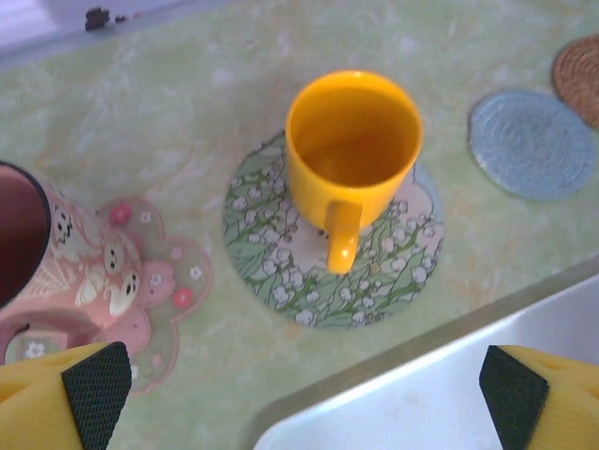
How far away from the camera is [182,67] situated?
353 millimetres

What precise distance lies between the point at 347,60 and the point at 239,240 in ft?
0.67

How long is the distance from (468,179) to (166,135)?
0.27 meters

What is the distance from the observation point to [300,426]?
0.25m

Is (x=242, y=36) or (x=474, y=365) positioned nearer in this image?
(x=474, y=365)

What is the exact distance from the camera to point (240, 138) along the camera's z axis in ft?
1.08

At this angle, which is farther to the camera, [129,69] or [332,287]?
[129,69]

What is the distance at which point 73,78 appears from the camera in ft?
1.15

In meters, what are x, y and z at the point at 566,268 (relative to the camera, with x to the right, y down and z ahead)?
(0.213, 0.035, 0.290)

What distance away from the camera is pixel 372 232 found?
0.981ft

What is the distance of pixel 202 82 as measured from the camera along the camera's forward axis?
13.70 inches

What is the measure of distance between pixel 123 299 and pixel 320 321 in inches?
5.64

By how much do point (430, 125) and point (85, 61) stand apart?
337mm

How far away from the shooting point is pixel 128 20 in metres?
0.39

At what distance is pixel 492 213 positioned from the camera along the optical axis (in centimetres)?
30.5

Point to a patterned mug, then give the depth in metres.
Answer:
[56, 247], 0.181 metres

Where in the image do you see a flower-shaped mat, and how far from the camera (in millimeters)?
[179,282], 288 millimeters

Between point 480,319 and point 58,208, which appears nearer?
point 58,208

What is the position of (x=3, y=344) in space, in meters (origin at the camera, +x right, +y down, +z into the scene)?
(-0.138, 0.056, 0.170)
